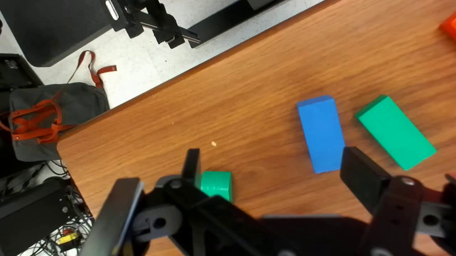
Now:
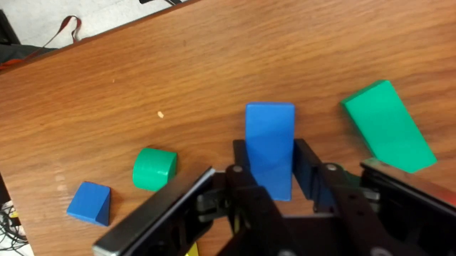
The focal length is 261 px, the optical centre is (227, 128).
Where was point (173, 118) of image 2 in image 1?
[224, 145]
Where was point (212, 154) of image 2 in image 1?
[259, 169]
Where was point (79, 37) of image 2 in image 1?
[95, 69]
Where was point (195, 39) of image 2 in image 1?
[234, 83]
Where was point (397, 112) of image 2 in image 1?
[399, 119]
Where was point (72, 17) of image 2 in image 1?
[86, 51]
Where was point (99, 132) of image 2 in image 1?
[166, 164]
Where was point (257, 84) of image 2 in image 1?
[287, 110]
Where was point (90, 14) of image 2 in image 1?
[101, 46]
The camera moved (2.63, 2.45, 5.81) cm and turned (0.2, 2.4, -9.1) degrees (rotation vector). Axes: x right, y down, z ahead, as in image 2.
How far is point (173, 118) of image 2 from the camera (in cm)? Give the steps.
Match in image 1: (224, 145)
Lens distortion: small
Corrected for the turn = (224, 145) rotated by (-0.2, -2.4, 9.1) degrees = (210, 144)
Disparity in x = 210 − 173 = 37 px
Pixels from centre = 210 − 227 = -17 px
Depth = (focal length × move right − pixels from centre × move ahead) ÷ disparity = (261 × 2.63 − (-17) × 5.81) ÷ 37 = (686.43 − (-98.77)) ÷ 37 = 785.2 ÷ 37 = 21.2 cm
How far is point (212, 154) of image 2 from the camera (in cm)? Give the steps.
Match in image 1: (259, 169)
Lens distortion: small
Corrected for the turn = (259, 169) rotated by (-0.2, -2.4, 9.1) degrees = (241, 173)
Disparity in x = 241 − 212 = 29 px
Pixels from centre = 241 − 227 = 14 px
Depth = (focal length × move right − pixels from centre × move ahead) ÷ disparity = (261 × 2.63 − 14 × 5.81) ÷ 29 = (686.43 − 81.34) ÷ 29 = 605.09 ÷ 29 = 20.9 cm
